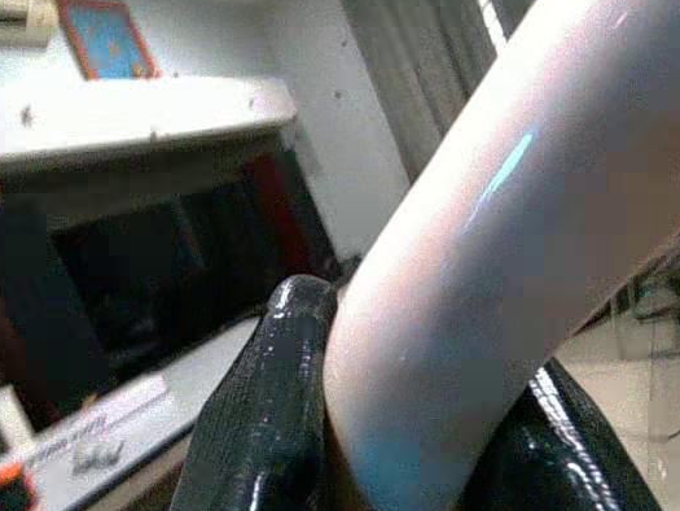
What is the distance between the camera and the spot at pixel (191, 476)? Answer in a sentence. In camera coordinates, the spot at pixel (191, 476) has a depth of 5.5 centimetres.
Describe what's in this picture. A gripper with glossy black fingers has a smooth, pale, shiny rounded object between them, in a room with a white shelf, a dark screen-like panel and a grey curtain.
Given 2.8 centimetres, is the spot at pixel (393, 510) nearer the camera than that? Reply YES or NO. NO
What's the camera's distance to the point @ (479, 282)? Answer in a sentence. The point @ (479, 282) appears at a camera distance of 5.6 centimetres.
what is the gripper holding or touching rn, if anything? a smooth, shiny, pale rounded object
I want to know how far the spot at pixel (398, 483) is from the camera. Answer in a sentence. From where the picture was taken, the spot at pixel (398, 483) is about 6.2 centimetres away.
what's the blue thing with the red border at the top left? a framed picture
